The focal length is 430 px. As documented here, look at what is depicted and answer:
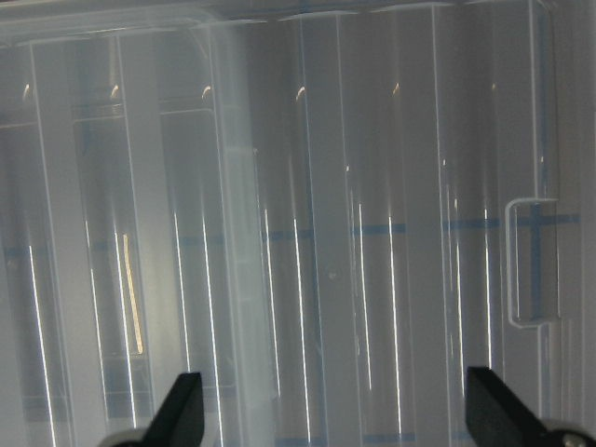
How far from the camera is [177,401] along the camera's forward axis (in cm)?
12.4

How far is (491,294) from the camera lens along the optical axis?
0.997ft

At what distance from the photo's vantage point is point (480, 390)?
5.27 inches

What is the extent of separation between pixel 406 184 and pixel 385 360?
0.127m

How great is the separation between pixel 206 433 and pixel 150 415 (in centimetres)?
5.0

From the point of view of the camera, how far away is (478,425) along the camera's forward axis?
136mm

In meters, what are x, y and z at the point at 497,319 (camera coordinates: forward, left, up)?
(0.305, -0.139, -0.068)

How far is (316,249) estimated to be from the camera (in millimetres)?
312

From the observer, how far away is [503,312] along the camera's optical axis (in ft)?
0.996

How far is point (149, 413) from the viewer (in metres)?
0.353

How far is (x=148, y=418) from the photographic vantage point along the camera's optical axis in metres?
0.353

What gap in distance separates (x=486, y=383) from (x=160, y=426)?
95mm

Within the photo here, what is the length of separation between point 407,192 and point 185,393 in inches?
8.49

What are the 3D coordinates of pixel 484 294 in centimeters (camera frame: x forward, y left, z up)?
(30.4, -13.0, -5.0)

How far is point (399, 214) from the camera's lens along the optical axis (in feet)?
0.991

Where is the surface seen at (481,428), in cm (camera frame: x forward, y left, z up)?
(13.3, -5.6, -6.3)
